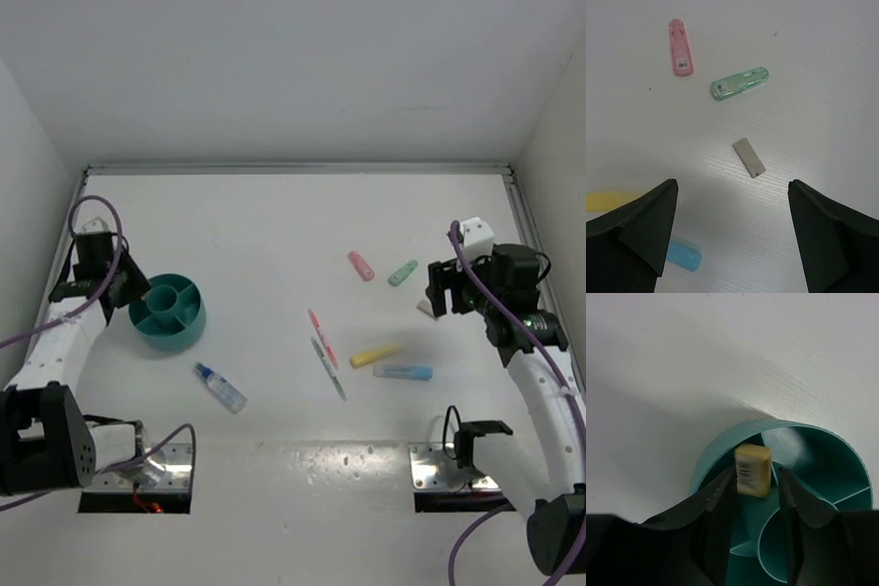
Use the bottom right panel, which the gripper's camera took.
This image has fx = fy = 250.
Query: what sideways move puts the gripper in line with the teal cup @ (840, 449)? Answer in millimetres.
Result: It comes to 68 mm to the right.
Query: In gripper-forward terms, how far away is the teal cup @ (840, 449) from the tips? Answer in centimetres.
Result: Still 4.4 cm.
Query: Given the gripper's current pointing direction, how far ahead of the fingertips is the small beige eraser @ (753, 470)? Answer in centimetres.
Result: I'd say 0.6 cm.
